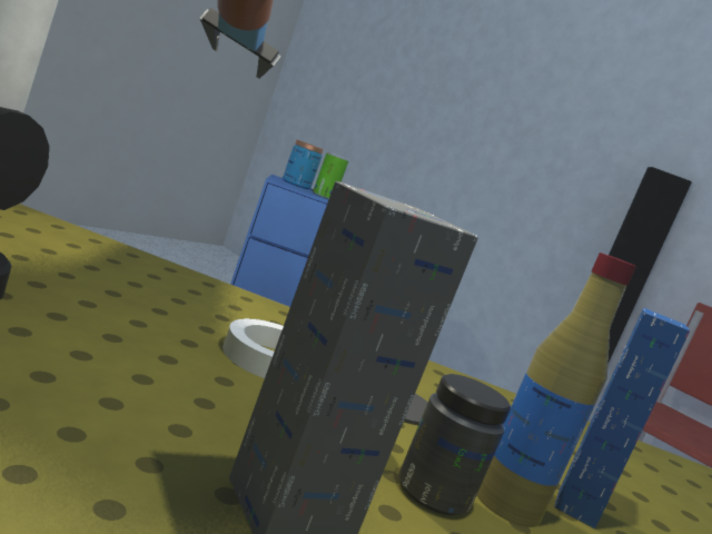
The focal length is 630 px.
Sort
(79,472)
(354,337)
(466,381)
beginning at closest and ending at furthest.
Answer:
(354,337) < (79,472) < (466,381)

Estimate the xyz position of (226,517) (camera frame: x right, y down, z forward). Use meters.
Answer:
(-0.081, 0.157, 0.394)

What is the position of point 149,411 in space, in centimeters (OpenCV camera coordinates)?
(-15.8, 11.1, 48.5)

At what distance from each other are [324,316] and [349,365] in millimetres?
33

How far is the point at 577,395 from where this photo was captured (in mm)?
500

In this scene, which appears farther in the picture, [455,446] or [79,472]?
[455,446]

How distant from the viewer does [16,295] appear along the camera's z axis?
0.602 meters

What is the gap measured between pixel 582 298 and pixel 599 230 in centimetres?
242.6

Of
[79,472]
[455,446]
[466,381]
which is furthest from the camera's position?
[466,381]

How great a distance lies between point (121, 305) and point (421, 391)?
355mm

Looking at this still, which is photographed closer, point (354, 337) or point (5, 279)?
point (354, 337)

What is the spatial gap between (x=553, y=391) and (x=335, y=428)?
0.215 metres

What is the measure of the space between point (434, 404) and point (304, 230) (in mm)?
1226

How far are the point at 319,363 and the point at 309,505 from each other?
0.091 meters

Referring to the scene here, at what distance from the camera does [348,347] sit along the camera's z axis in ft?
1.172

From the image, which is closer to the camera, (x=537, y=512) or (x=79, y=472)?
(x=79, y=472)

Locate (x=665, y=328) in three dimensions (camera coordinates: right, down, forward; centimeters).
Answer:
(26.4, 5.3, 53.7)

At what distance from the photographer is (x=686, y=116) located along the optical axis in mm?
2585

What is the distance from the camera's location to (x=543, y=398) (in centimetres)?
50.8

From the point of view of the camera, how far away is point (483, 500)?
53.5 cm

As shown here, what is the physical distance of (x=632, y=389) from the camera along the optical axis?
1.800 ft

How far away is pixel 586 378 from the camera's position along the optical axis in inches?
19.60

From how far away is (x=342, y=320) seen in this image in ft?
1.159
